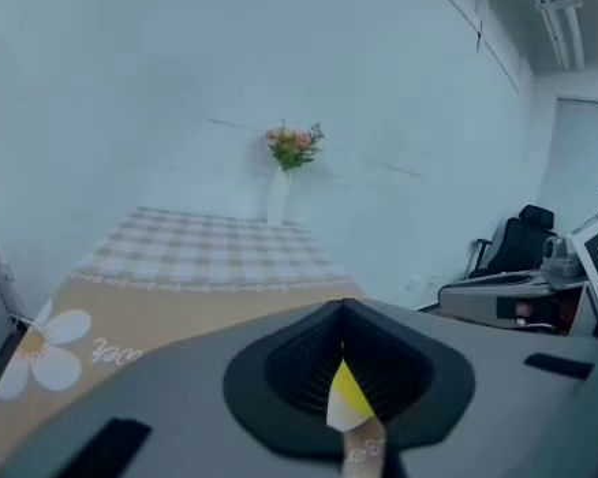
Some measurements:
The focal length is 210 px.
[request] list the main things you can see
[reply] A table with a checked and floral cloth, a vase of flowers, a black office chair, a grey case-like object on the right, a ceiling light and the gripper.
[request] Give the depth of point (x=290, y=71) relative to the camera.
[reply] 566 millimeters
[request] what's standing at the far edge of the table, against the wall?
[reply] white vase with flowers
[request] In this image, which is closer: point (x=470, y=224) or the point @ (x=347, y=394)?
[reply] The point @ (x=347, y=394)
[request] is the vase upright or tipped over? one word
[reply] upright
